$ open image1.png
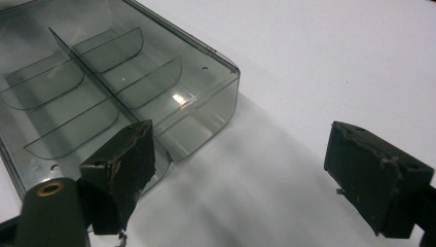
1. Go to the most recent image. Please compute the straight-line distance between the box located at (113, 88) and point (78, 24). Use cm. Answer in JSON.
{"value_cm": 12}
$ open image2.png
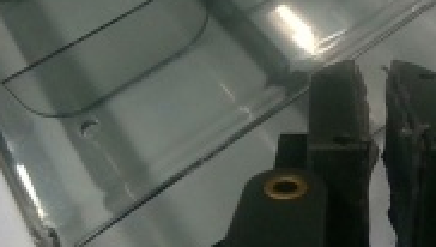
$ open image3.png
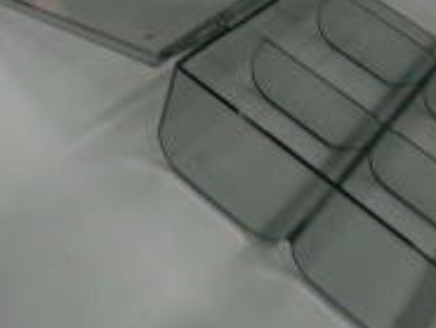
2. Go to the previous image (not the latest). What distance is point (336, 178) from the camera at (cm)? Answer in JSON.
{"value_cm": 8}
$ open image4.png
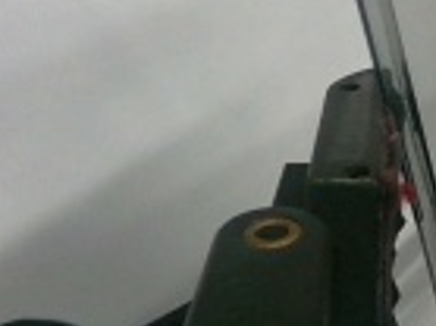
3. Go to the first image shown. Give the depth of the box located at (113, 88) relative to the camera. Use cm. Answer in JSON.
{"value_cm": 19}
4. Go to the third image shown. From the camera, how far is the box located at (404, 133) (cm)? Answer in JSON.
{"value_cm": 24}
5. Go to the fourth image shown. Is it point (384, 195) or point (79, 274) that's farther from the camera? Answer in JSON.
{"value": "point (79, 274)"}
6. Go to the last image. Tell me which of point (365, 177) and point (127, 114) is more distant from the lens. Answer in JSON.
{"value": "point (127, 114)"}
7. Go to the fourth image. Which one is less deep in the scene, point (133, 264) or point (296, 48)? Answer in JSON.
{"value": "point (133, 264)"}
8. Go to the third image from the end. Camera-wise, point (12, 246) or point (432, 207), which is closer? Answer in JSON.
{"value": "point (432, 207)"}
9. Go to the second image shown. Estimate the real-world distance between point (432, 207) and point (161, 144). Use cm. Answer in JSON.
{"value_cm": 9}
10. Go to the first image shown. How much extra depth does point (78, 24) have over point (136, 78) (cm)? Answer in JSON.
{"value_cm": 5}
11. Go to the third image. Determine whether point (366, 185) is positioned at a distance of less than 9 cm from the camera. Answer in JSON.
{"value": false}
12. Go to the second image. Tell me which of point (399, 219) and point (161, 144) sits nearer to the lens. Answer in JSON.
{"value": "point (399, 219)"}
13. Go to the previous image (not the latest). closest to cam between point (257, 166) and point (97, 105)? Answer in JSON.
{"value": "point (257, 166)"}
